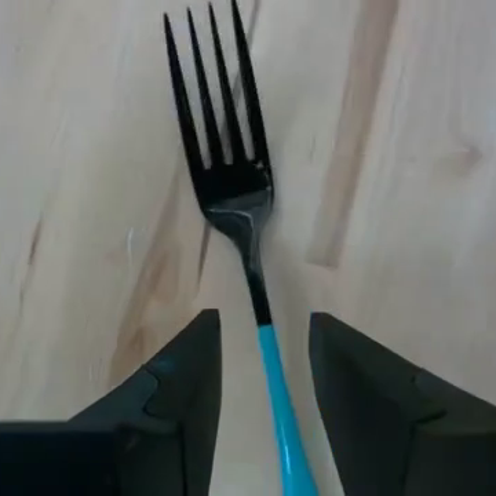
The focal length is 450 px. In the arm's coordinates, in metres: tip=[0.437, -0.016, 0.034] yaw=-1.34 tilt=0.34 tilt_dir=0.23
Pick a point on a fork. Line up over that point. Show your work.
Fork: at (232, 185)
Where the gripper would land: (257, 311)
Error right in the image ~ -0.008 m
Error up in the image ~ 0.040 m
Image right, in the arm's axes = (cos(yaw), sin(yaw)) = (cos(-1.34), sin(-1.34)) = (0.229, -0.973)
Image up, in the arm's axes = (-sin(yaw), cos(yaw)) = (0.973, 0.229)
Move = error right * image right + error up * image up = -0.008 * (0.229, -0.973) + 0.040 * (0.973, 0.229) = (0.037, 0.017) m
Goal = tip + move = (0.437, -0.016) + (0.037, 0.017) = (0.474, 0.001) m
Distance to move = sqrt(0.037**2 + 0.017**2) = 0.041 m
Lined up before the move (within 0.02 m)? 0.041 >= 0.02, so no
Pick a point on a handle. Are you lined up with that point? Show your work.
Handle: at (294, 467)
Where the gripper would land: (257, 311)
Error right in the image ~ 0.011 m
Error up in the image ~ -0.052 m
Image right, in the arm's axes = (cos(yaw), sin(yaw)) = (cos(-1.34), sin(-1.34)) = (0.229, -0.973)
Image up, in the arm's axes = (-sin(yaw), cos(yaw)) = (0.973, 0.229)
Move = error right * image right + error up * image up = 0.011 * (0.229, -0.973) + (-0.052) * (0.973, 0.229) = (-0.048, -0.023) m
Goal = tip + move = (0.437, -0.016) + (-0.048, -0.023) = (0.389, -0.039) m
Distance to move = sqrt((-0.048)**2 + (-0.023)**2) = 0.053 m
Lined up (within 0.02 m)? 0.053 >= 0.02, so no
